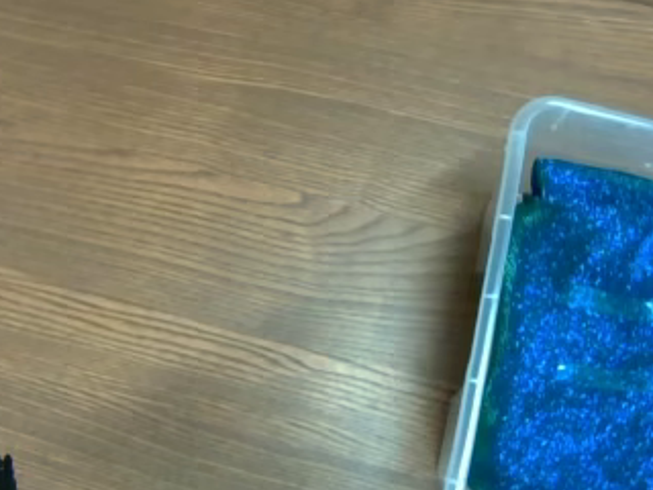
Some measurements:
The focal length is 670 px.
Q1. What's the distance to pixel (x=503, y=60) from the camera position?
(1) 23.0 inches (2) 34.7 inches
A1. 1

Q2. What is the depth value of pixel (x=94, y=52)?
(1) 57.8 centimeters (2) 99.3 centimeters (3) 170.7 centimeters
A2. 1

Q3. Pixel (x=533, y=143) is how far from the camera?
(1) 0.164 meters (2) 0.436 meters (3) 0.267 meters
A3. 2

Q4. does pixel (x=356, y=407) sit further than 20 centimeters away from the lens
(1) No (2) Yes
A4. 2

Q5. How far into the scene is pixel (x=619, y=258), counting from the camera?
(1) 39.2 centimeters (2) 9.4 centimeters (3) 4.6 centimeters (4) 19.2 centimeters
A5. 1

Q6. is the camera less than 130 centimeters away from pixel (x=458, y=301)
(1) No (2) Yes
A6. 2

